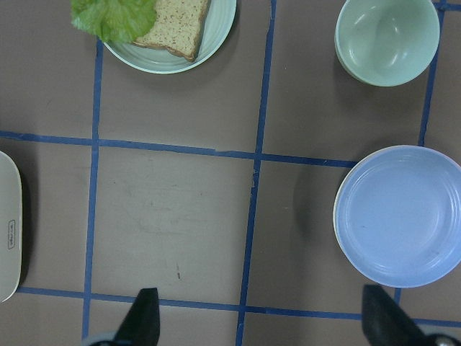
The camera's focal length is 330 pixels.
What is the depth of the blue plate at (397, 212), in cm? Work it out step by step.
Actual size ≈ 20.2 cm
Opposite edges: (397, 146), (397, 286)
Apparent size = 286 - 146 = 140 px
Depth = focal length · actual size / apparent size = 330 · 20.2 / 140 = 47.6 cm
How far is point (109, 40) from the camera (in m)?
0.456
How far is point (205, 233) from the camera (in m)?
0.510
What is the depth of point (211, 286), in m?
0.519
